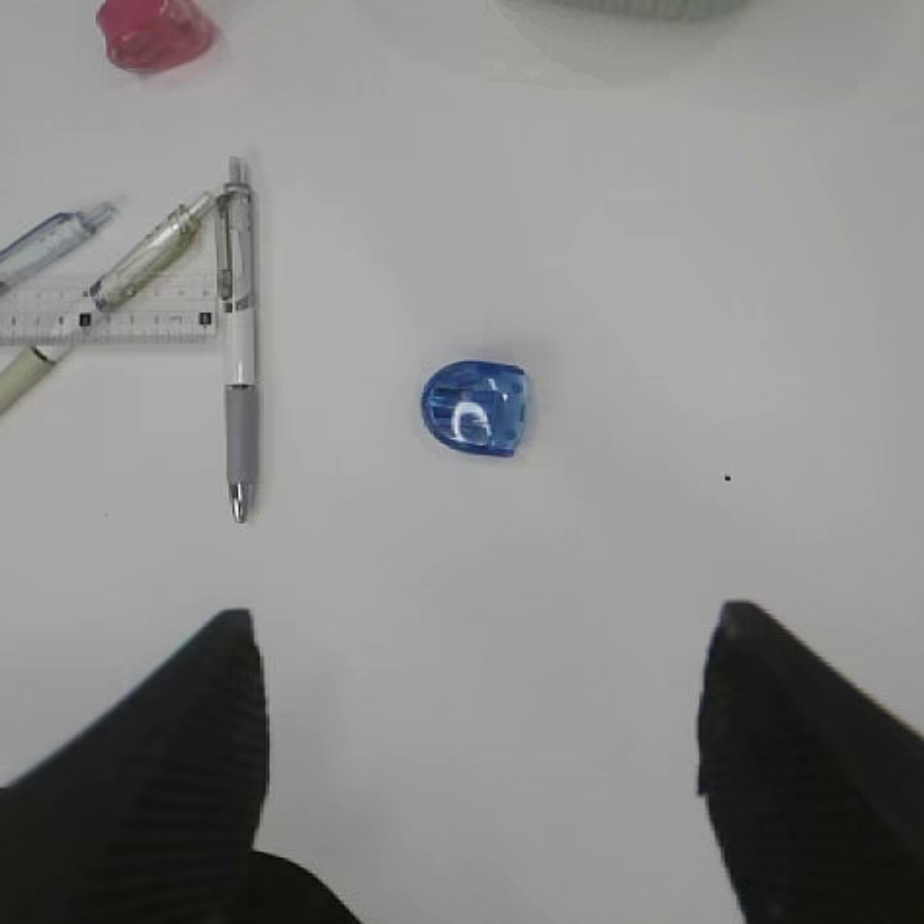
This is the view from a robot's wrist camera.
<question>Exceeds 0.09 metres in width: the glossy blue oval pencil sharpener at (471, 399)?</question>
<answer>Nope.</answer>
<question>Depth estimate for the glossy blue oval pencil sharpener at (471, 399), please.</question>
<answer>37.1 centimetres.</answer>
